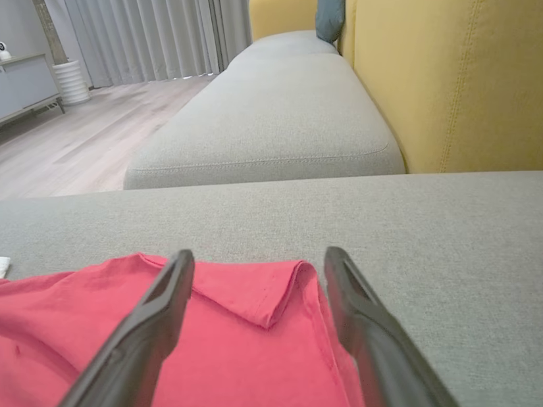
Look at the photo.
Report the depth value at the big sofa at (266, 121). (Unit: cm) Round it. About 68 cm from the camera.
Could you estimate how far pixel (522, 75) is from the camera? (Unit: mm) About 437 mm from the camera.
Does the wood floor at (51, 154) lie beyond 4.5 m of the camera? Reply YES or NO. NO.
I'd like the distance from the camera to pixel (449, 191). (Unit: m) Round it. Its depth is about 0.36 m.
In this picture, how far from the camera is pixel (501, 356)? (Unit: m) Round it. Pixel (501, 356) sits about 0.19 m away.
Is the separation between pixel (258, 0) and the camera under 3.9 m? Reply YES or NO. YES.
